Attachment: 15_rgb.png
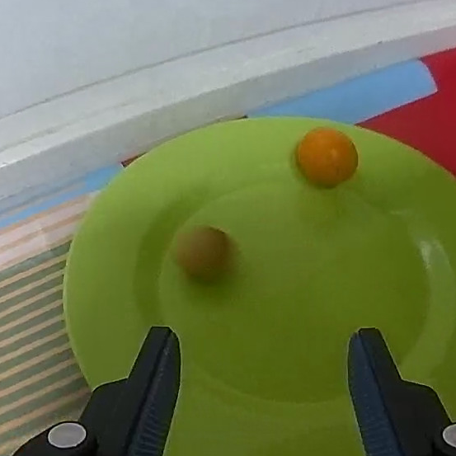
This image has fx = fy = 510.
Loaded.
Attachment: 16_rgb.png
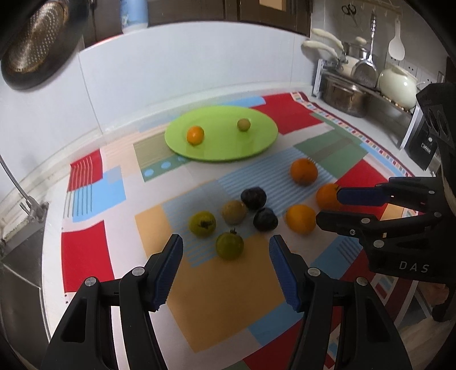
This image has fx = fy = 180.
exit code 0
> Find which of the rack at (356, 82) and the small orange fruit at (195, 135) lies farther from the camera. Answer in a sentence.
That's the rack.
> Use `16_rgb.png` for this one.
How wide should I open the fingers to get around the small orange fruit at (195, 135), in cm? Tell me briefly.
About 3.2 cm across.
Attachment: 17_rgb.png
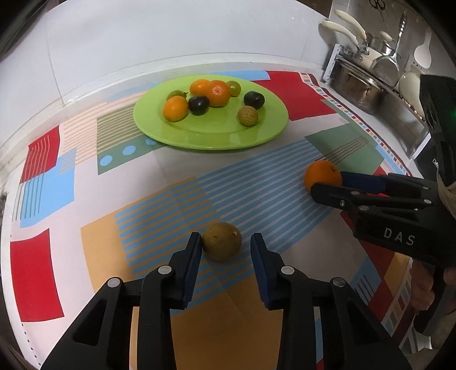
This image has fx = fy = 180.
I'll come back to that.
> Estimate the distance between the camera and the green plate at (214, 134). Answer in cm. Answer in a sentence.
I'd estimate 19.3 cm.
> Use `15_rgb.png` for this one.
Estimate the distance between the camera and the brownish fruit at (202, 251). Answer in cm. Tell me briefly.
About 22.8 cm from the camera.
